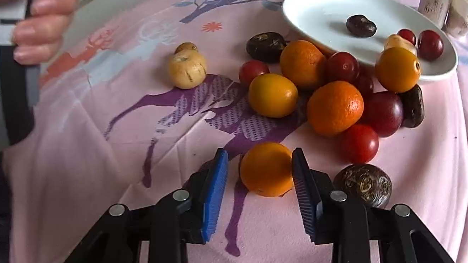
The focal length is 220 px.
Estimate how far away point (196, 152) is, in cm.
16.6
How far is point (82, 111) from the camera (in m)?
0.20
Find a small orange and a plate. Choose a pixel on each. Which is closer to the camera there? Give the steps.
Small orange: pixel (266, 169), depth ≈ 12.5 cm
Plate: pixel (315, 6), depth ≈ 31.4 cm
Comparison: 12.5 < 31.4
Answer: small orange
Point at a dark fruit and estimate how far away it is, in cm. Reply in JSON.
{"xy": [363, 184], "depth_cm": 11.9}
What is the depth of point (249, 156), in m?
0.13
